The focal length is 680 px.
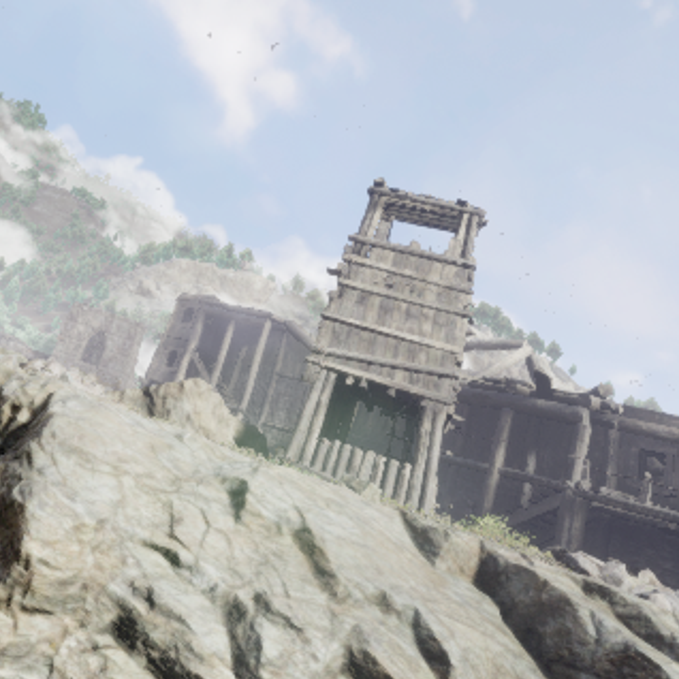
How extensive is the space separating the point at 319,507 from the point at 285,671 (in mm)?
2650

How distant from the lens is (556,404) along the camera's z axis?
23.3 metres

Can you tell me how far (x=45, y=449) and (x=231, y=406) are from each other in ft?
94.3

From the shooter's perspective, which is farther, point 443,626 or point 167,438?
point 167,438

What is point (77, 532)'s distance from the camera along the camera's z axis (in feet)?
29.1

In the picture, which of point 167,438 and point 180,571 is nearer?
point 180,571

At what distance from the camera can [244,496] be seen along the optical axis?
10630mm

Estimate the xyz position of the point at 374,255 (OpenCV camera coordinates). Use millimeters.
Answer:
(867, -2408, 19533)

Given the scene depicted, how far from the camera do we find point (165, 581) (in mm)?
9227

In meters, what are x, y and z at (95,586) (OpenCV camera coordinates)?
(-3.14, 3.07, 8.92)

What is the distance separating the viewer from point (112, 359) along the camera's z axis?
5165 centimetres

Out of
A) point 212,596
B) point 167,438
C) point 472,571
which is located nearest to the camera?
point 212,596

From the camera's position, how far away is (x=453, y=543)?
1225cm

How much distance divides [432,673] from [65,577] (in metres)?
4.69

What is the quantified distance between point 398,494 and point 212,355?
2650cm

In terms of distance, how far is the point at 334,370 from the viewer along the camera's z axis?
1859 cm

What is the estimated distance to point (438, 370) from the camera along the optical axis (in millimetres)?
18340

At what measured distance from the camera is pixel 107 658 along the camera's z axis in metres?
8.64

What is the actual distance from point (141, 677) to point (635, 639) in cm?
664

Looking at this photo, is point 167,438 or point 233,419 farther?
point 233,419

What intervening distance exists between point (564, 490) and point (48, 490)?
16661mm

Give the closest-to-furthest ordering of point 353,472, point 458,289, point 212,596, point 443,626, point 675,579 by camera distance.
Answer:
point 212,596 < point 443,626 < point 353,472 < point 458,289 < point 675,579

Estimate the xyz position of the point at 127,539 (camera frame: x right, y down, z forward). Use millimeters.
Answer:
(-2924, 2650, 9481)
